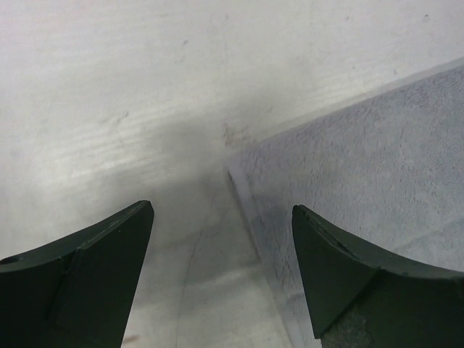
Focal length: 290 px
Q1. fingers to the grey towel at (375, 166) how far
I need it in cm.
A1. 10.3 centimeters

